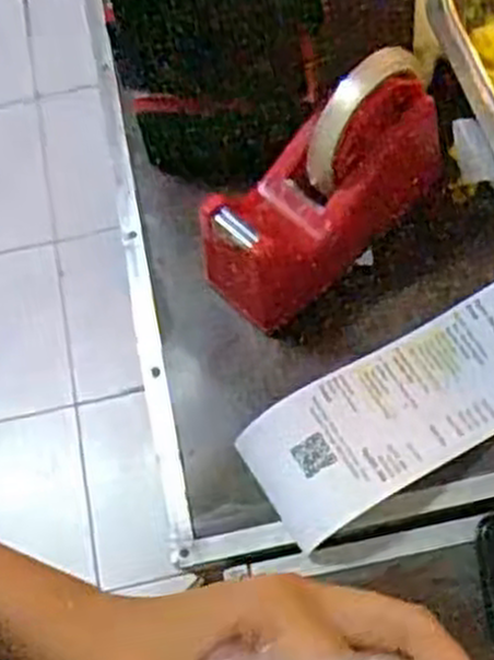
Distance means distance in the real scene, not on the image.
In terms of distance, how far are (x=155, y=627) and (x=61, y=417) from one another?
115.3cm

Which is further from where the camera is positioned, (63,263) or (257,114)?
(63,263)

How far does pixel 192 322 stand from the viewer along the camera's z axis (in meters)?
0.564

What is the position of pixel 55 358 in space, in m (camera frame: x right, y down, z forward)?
(-0.318, 0.051, 1.506)

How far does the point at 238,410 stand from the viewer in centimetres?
52.5

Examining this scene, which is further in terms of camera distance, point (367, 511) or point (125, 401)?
point (125, 401)

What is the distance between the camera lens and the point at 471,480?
48.7 cm

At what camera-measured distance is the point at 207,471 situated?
0.510 meters

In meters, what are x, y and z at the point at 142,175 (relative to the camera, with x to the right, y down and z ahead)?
(-0.069, -0.104, 0.611)

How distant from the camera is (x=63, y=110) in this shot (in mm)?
1637

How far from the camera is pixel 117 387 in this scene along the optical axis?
1.404 meters

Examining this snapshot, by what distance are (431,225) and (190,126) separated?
16.9cm

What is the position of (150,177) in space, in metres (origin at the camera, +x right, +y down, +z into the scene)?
(-0.064, -0.103, 0.613)

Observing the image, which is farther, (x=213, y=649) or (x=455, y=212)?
(x=455, y=212)

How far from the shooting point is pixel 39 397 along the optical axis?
1.433 m

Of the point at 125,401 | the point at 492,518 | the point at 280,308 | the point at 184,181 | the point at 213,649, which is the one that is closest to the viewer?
the point at 213,649

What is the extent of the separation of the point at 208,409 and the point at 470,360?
16.0 centimetres

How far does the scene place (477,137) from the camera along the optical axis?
0.563 m

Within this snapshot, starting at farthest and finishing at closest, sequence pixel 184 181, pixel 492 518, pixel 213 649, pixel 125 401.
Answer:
1. pixel 125 401
2. pixel 184 181
3. pixel 492 518
4. pixel 213 649

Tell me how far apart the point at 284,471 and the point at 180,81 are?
0.812ft

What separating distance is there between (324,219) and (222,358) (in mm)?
109

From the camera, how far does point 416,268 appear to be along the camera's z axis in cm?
55.7

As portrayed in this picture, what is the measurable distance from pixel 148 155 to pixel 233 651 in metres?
0.410
